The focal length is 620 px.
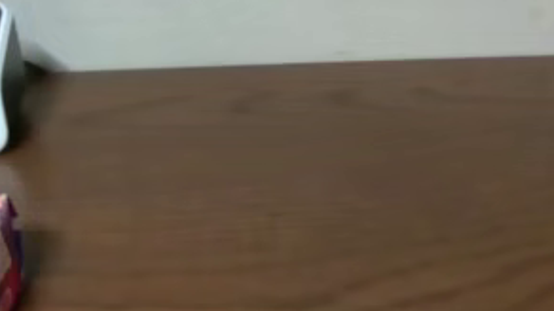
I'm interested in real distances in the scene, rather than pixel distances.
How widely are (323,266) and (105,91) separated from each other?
0.306 meters

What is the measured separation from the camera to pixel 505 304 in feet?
1.070

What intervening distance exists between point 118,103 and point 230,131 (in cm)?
11.8

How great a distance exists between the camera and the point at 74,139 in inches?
19.40

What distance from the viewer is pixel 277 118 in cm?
51.5

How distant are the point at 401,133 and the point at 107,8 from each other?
0.981 ft

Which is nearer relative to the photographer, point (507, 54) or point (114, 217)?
point (114, 217)

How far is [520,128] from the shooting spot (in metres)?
0.492

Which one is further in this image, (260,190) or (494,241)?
(260,190)

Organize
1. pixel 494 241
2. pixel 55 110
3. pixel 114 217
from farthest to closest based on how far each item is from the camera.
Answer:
pixel 55 110 → pixel 114 217 → pixel 494 241

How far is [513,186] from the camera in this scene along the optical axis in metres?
0.421

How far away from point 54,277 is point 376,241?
19.1 centimetres

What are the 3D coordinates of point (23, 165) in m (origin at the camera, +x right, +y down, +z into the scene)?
(-0.190, 0.008, 0.461)

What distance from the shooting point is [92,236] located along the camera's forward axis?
0.387 metres

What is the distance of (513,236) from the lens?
37.4cm

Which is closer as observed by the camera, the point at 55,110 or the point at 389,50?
the point at 55,110

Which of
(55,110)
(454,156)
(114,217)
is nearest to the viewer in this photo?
(114,217)

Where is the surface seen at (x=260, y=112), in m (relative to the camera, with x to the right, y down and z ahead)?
(-0.014, -0.036, 0.523)

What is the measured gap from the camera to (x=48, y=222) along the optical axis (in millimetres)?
400

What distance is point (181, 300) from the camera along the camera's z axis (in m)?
0.336

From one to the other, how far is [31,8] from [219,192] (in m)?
0.294

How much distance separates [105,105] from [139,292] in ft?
0.810

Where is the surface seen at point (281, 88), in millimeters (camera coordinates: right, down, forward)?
(4, -62, 567)
